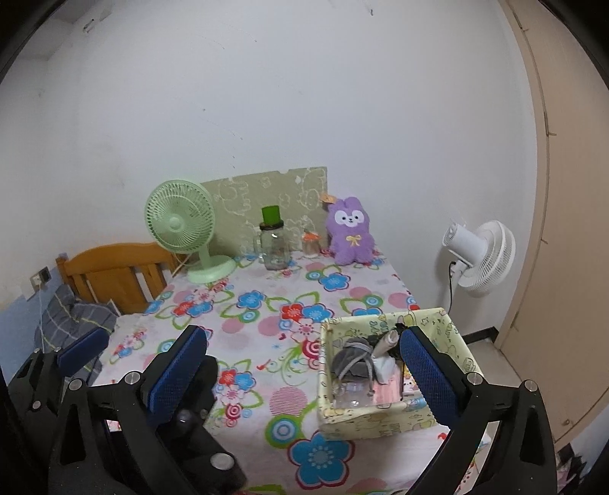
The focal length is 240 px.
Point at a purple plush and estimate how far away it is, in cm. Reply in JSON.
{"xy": [349, 230], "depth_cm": 67.4}
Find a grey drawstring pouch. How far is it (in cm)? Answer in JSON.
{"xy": [352, 360], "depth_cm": 26.5}
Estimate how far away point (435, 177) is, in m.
0.716
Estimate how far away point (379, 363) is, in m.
0.270
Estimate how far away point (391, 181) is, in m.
0.729
